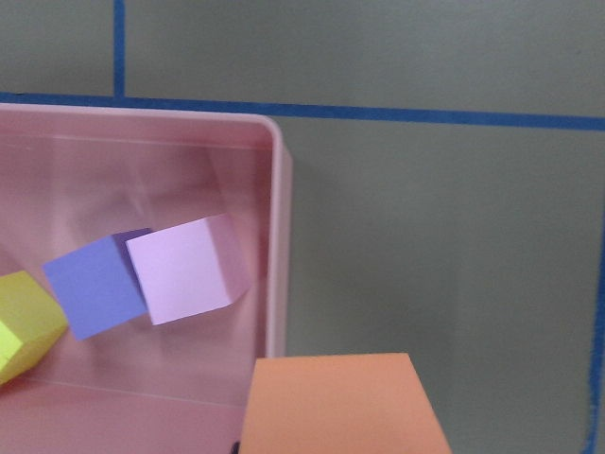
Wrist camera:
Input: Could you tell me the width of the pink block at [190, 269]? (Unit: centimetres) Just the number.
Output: 8.2
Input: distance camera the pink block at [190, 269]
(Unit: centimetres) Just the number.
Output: 30.7
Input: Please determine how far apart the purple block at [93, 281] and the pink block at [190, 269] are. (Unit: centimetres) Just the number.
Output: 7.5
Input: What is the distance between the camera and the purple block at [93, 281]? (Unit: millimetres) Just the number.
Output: 316
